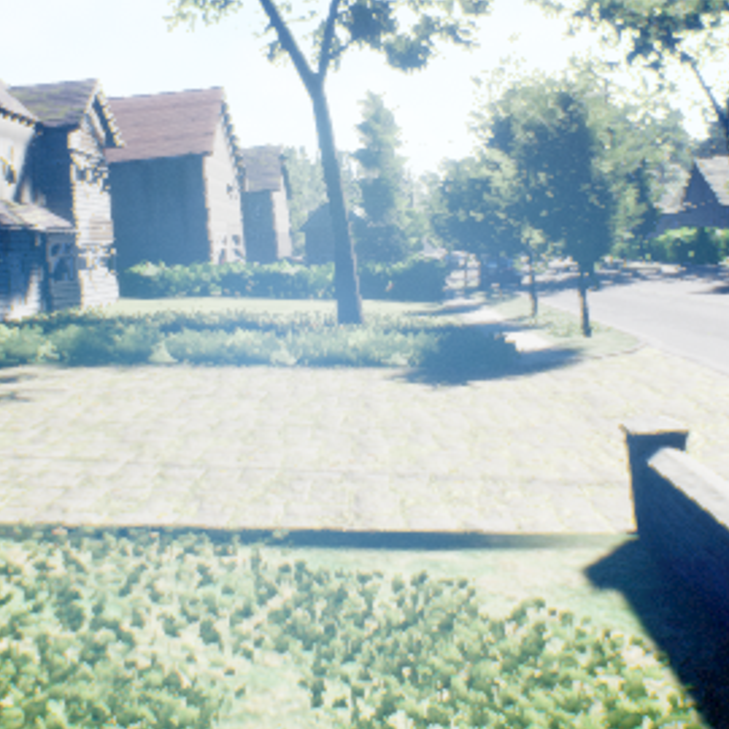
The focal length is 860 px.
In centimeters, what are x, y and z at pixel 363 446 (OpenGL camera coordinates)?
(-3, -91, -1074)

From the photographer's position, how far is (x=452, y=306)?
114 feet

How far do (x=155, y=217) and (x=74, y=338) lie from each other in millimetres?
27410

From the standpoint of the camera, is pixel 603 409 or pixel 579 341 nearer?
pixel 603 409

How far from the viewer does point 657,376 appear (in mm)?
15070

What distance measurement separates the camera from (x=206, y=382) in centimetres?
1560

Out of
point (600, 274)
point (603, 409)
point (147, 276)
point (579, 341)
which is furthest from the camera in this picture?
point (600, 274)

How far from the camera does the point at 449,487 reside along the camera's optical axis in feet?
29.6

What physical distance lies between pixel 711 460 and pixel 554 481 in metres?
1.86

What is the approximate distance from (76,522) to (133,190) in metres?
38.7

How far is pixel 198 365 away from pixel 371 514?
33.6 ft

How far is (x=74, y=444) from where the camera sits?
35.2ft

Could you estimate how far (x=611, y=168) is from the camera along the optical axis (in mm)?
20434

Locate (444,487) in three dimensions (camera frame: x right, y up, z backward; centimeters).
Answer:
(79, -116, -903)

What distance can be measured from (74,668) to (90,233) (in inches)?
1152

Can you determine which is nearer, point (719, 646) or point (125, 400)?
point (719, 646)

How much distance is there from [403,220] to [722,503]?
60087 millimetres

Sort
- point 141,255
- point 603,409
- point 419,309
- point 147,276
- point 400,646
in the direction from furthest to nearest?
point 141,255, point 147,276, point 419,309, point 603,409, point 400,646

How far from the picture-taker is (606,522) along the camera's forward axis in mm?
7981

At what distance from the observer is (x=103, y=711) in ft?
17.0

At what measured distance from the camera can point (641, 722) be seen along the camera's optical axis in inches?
199

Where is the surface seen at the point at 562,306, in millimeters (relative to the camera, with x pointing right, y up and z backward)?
(7098, 2273, -31268)

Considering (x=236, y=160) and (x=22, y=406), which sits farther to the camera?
(x=236, y=160)
